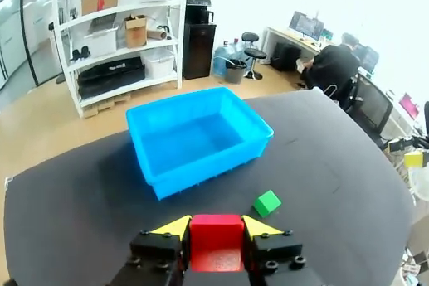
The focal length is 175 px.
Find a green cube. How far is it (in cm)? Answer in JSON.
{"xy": [266, 203], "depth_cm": 25.5}
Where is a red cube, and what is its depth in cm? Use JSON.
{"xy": [215, 241], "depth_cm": 9.1}
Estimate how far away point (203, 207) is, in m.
0.27
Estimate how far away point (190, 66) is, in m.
1.78
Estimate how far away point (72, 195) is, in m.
0.24
